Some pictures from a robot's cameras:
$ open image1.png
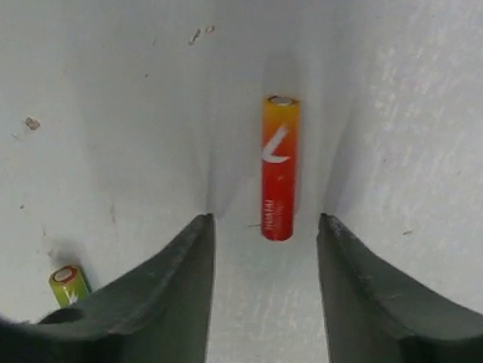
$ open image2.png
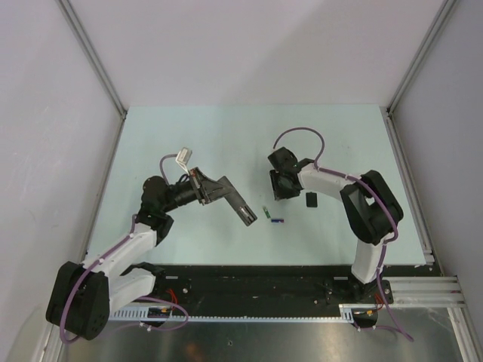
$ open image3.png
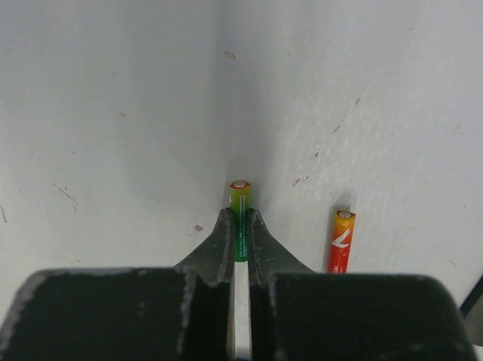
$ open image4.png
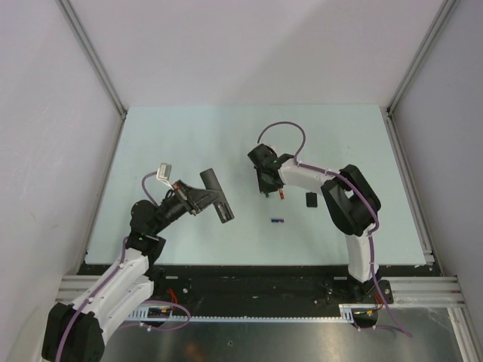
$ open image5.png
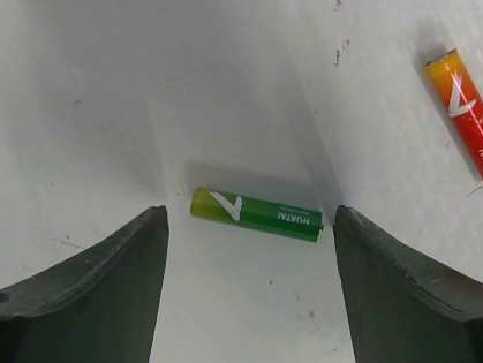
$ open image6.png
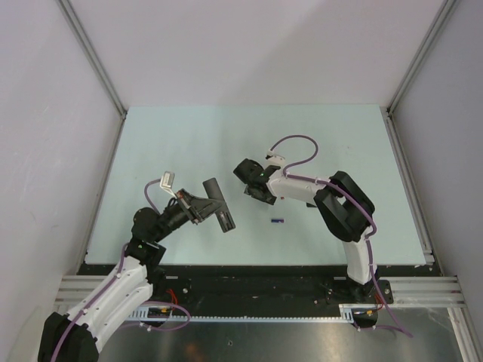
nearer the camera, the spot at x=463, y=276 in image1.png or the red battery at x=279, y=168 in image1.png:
red battery at x=279, y=168 in image1.png
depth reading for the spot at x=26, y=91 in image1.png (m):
0.14
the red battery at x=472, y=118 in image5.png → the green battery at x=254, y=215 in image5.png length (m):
0.07
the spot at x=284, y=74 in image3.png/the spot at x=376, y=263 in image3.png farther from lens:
spot at x=376, y=263 in image3.png
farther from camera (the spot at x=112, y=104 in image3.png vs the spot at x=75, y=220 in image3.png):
spot at x=75, y=220 in image3.png
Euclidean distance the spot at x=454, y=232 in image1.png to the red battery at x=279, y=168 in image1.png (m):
0.06
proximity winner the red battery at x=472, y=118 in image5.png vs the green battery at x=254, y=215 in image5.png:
red battery
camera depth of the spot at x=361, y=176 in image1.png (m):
0.14
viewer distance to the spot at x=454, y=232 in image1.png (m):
0.15
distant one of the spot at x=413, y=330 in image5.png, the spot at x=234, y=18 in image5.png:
spot at x=234, y=18 in image5.png
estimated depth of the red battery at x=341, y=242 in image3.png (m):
0.15
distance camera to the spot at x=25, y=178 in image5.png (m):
0.17
